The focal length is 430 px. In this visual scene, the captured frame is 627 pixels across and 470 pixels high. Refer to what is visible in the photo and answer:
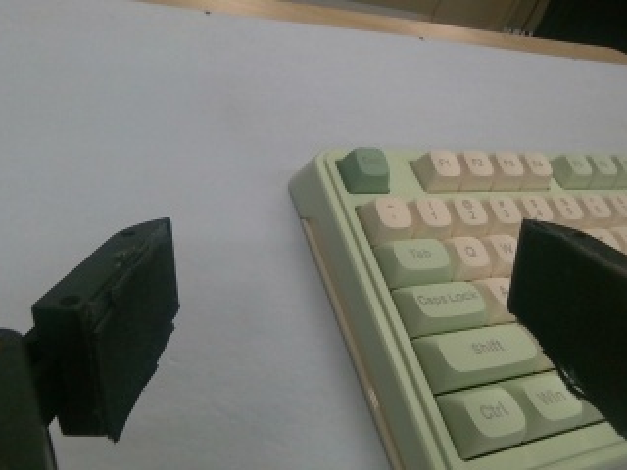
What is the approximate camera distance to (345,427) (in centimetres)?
14.1

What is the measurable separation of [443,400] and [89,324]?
4.11 inches

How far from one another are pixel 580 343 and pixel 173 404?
0.112 m

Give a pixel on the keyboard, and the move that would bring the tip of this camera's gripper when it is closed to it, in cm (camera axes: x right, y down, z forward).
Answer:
(432, 324), offset (3.2, 2.3, 2.8)

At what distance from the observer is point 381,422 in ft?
0.459

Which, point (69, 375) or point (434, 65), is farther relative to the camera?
point (434, 65)

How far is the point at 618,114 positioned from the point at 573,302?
407mm

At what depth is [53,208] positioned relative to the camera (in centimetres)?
16.9

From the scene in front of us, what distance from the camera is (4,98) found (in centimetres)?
20.5

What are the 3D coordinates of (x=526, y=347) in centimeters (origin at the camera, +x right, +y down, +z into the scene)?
(7.0, 3.7, 14.2)

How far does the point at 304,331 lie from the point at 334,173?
68 mm

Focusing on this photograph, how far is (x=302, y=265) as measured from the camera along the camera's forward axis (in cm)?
18.4

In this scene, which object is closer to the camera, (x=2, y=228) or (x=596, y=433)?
(x=596, y=433)

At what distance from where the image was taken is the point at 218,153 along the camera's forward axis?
21.9 cm

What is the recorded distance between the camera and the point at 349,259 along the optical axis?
159 mm

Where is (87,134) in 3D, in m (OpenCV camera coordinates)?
(-0.111, -0.050, 0.204)

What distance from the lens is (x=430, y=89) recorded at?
1.097 ft

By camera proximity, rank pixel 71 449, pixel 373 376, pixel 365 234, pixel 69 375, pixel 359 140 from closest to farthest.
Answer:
pixel 69 375 < pixel 71 449 < pixel 373 376 < pixel 365 234 < pixel 359 140
